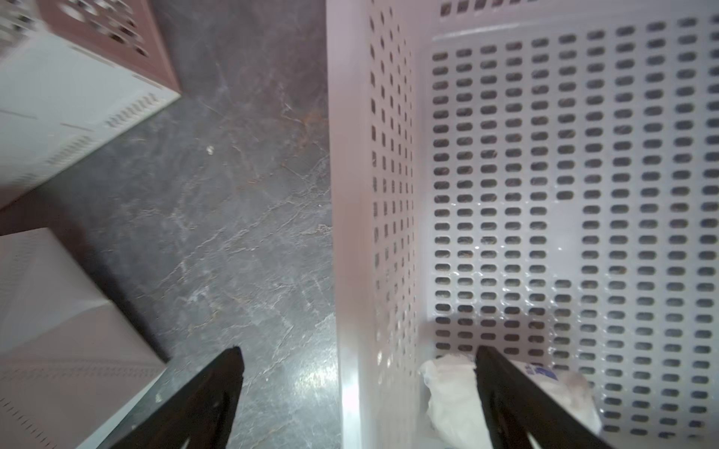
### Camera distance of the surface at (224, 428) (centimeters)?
8.5 cm

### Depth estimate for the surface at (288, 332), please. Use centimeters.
22.3 cm

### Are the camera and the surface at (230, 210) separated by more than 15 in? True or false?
false

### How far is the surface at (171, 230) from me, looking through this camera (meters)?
0.239 m

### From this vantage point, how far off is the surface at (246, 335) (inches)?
9.1 in

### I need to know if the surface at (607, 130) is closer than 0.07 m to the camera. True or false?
false

